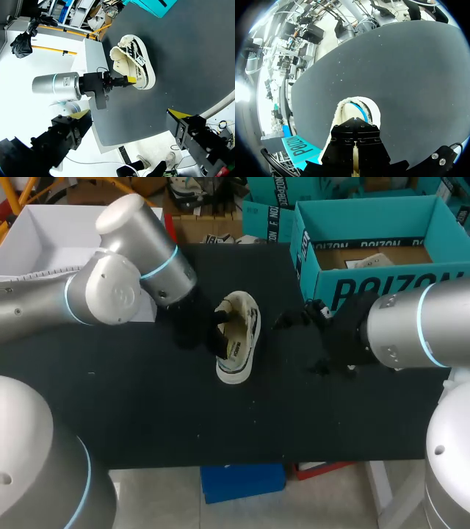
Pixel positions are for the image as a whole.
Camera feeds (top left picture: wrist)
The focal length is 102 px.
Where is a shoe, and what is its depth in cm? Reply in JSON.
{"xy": [131, 59], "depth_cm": 34.7}
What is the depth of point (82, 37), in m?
2.18
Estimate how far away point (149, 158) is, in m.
1.13
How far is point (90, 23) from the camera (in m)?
2.26
